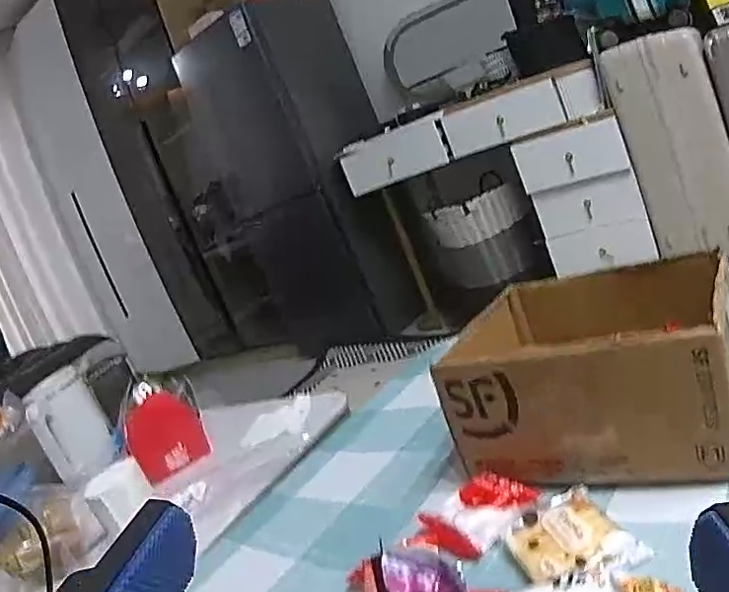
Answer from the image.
the spot at pixel <279, 1> camera range: 238 cm.
the spot at pixel <455, 197> range from camera: 229 cm.
est. distance the spot at pixel <279, 1> to the spot at pixel <80, 76>: 148 cm.
real distance the spot at pixel <446, 4> to the spot at pixel <282, 190>: 104 cm.
the spot at pixel <80, 76> depth from viewpoint: 309 cm.
Distance (the spot at pixel <422, 333>, the spot at pixel <455, 197>): 58 cm.
camera range to the spot at pixel <446, 15>: 229 cm.
